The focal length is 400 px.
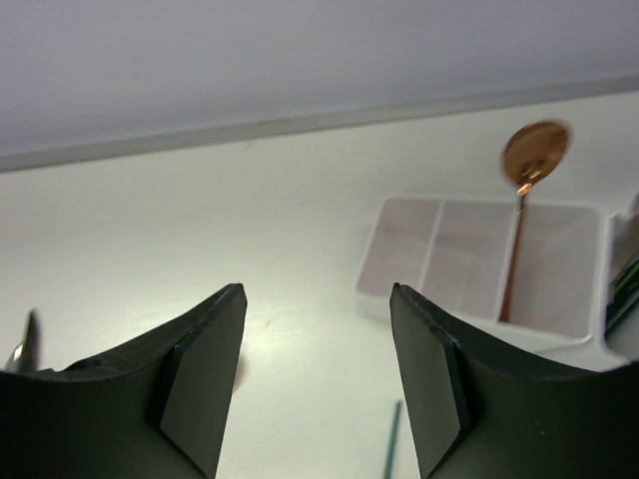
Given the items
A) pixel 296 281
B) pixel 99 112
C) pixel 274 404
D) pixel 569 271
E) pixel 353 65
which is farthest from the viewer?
pixel 99 112

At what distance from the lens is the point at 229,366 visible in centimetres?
12.3

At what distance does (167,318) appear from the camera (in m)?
0.39

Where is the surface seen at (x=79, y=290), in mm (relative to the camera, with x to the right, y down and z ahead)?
(-245, 55, 403)

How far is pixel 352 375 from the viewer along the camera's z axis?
13.85 inches

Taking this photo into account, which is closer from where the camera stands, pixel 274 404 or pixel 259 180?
pixel 274 404

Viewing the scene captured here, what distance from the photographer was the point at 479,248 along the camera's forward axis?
28.4cm

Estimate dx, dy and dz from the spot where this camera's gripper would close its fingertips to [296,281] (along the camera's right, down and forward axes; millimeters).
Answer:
(-20, 23, 240)

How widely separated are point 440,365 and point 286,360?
0.29 m

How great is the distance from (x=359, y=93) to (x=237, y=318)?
382 mm

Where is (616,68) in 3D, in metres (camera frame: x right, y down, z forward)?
(0.350, -0.198, 0.453)

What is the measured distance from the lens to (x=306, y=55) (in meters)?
0.40

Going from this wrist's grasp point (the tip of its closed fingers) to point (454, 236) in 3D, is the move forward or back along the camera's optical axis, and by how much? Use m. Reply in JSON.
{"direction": "forward", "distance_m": 0.148}

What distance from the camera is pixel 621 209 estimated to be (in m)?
0.39

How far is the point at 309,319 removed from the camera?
37.4 cm

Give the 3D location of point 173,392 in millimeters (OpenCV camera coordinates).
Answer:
(-28, 31, 78)

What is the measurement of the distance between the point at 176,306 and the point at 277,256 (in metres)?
0.11

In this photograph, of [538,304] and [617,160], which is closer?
[538,304]

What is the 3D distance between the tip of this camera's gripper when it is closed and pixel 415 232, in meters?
0.18

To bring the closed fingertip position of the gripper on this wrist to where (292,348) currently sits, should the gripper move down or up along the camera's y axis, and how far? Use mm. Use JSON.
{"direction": "down", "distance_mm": 82}

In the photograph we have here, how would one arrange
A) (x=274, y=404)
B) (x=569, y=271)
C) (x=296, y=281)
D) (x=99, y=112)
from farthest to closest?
(x=99, y=112) → (x=296, y=281) → (x=274, y=404) → (x=569, y=271)

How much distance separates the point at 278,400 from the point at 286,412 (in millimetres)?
12

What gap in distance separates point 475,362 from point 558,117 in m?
0.47

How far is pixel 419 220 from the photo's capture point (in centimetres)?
31.7

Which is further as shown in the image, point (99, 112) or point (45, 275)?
point (99, 112)

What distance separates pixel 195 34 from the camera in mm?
363

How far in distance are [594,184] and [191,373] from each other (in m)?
0.45
